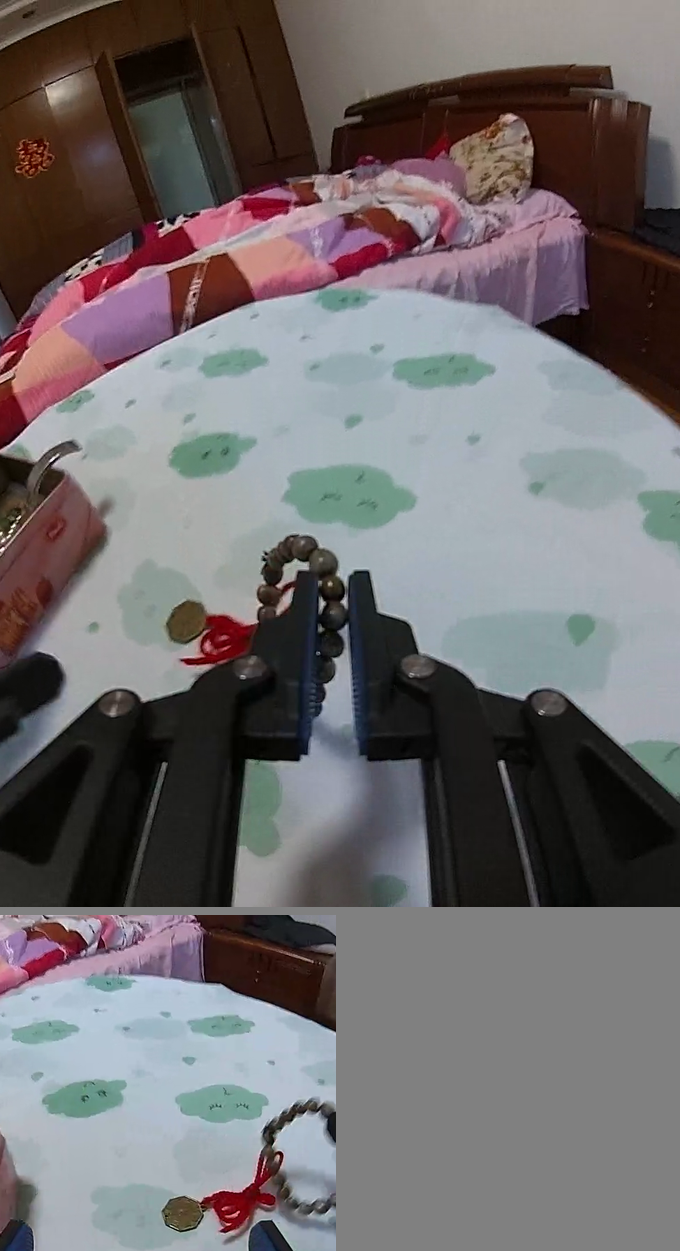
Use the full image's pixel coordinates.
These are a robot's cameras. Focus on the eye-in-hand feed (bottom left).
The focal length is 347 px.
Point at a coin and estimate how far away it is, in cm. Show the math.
Position in the image: (181, 1212)
Edge pixels: (164, 1205), (200, 1223)
Apparent size = √((200 - 164)² + (1223 - 1205)²) = 40 px
Physical size ≈ 2.3 cm
Distance from the camera = focal length × physical size / apparent size = 347 × 2.3 / 40 = 20.0 cm
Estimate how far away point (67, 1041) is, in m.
0.328
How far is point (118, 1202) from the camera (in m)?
0.204
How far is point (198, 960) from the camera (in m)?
1.313
